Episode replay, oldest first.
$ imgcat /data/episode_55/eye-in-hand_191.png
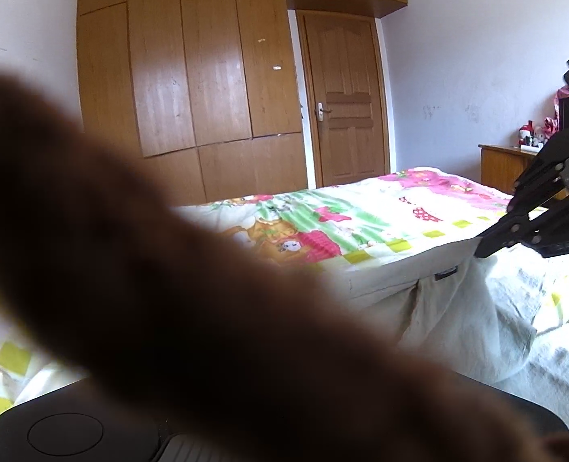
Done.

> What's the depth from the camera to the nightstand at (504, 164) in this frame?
1.43 meters
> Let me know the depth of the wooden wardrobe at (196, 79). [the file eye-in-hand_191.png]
1.98 meters
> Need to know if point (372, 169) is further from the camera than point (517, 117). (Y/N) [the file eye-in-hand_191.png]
Y
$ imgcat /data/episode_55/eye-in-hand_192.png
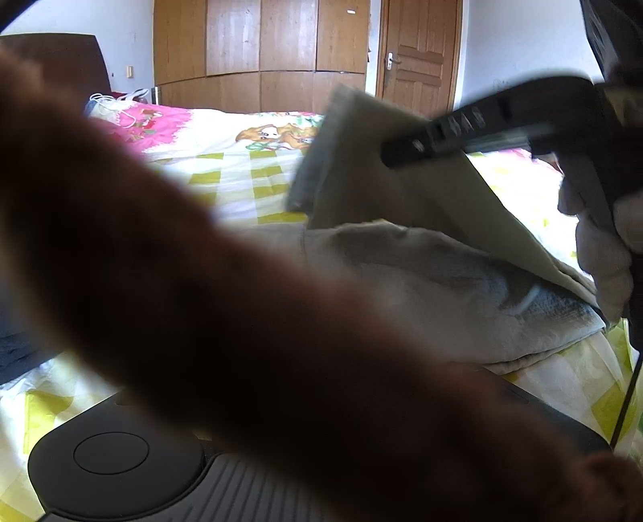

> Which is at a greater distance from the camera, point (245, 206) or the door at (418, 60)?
The door at (418, 60)
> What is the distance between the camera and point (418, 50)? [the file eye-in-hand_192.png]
2.30 meters
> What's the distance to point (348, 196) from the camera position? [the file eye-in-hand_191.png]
1.06 meters
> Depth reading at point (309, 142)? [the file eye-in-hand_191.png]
2.94 meters
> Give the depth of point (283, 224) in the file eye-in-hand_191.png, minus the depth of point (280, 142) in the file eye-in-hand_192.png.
0.18 meters
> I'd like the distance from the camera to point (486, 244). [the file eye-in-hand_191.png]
0.22 meters
